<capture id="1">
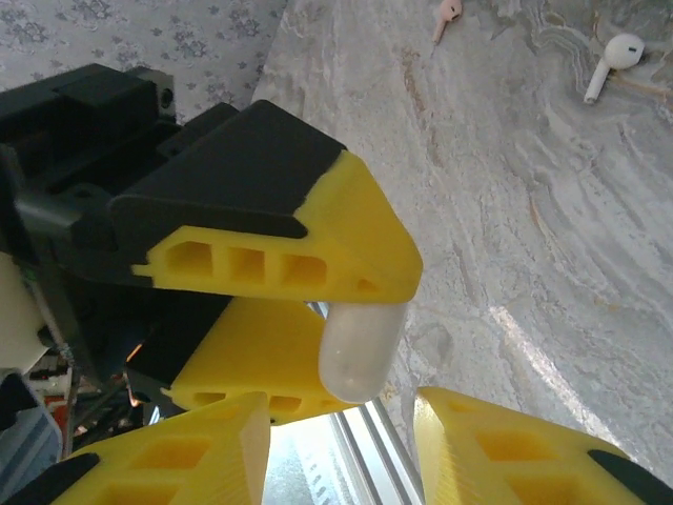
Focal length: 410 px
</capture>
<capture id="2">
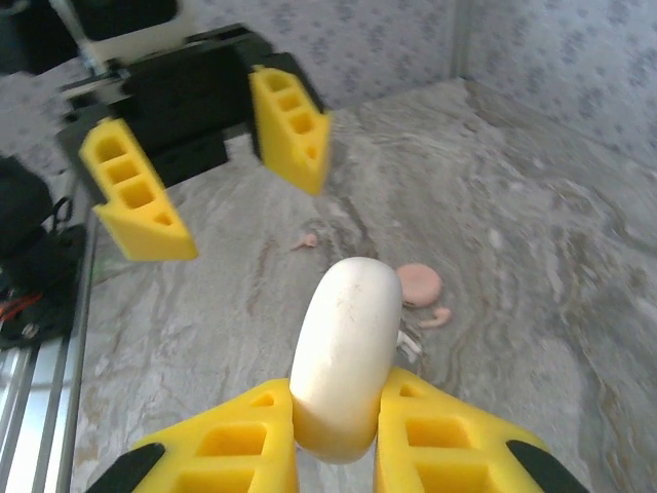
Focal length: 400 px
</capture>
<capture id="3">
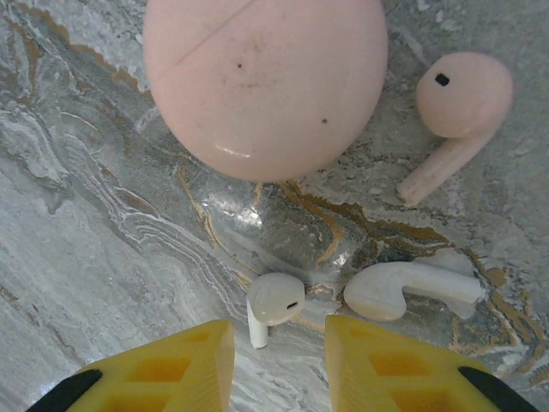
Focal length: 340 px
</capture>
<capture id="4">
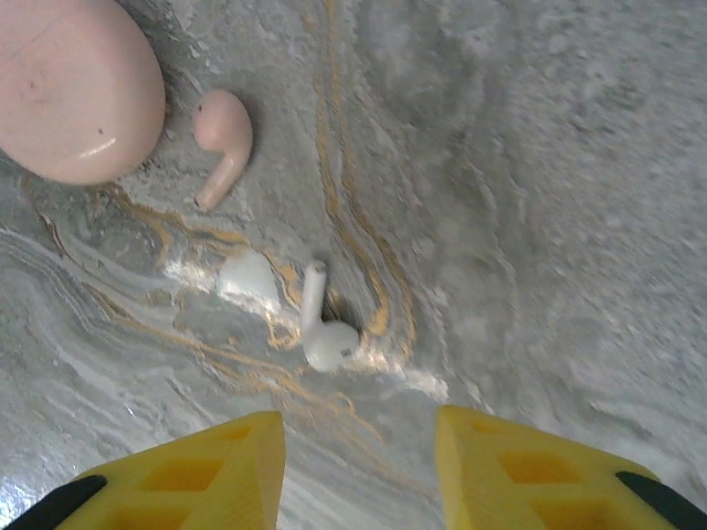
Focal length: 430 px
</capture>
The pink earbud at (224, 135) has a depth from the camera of eleven centimetres.
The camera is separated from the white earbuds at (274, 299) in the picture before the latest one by nine centimetres.
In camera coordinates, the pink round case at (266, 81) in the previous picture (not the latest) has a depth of six centimetres.
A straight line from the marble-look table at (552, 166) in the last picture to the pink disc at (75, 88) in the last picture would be twelve centimetres long.
